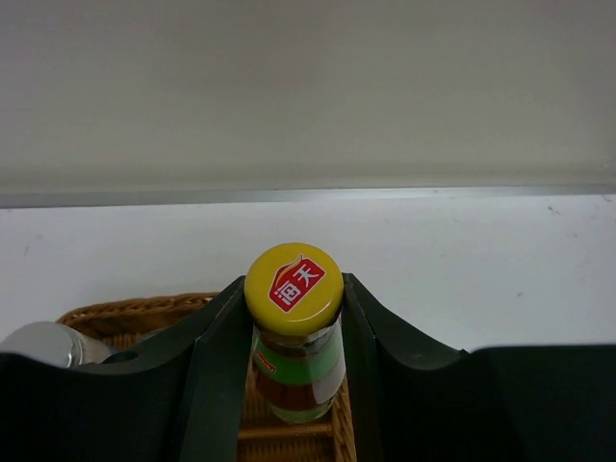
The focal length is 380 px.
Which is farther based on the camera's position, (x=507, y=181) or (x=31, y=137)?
(x=507, y=181)

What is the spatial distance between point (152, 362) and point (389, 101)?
38.3cm

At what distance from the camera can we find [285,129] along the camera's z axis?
43.2cm

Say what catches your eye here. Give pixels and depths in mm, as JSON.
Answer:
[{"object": "yellow cap", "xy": [294, 279], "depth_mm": 127}]

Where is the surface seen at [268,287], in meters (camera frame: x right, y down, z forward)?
(-0.014, 0.017, 0.125)

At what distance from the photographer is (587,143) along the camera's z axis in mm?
456

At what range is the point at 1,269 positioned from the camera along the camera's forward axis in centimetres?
47.5

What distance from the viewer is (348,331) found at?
0.105 meters

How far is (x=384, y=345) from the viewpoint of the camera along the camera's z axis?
78 mm

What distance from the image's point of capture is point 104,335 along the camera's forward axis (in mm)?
410

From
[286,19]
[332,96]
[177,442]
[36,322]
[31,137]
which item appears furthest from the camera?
[31,137]

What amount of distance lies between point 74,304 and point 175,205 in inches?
6.77

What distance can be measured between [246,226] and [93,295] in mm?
202

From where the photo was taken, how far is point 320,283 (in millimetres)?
126

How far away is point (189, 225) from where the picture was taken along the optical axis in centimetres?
50.0

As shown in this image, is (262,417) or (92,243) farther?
(92,243)

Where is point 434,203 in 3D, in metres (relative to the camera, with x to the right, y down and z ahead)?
(0.168, -0.041, 0.510)

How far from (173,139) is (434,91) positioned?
0.968 ft
